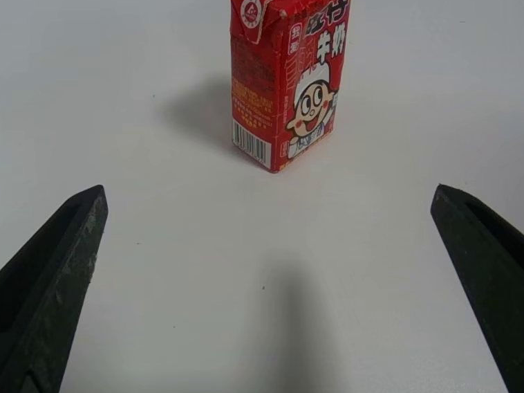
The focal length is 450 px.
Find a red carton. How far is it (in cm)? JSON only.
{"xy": [289, 68], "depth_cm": 21.9}
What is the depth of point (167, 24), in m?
0.374
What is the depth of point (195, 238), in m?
0.247
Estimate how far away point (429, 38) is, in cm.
34.8
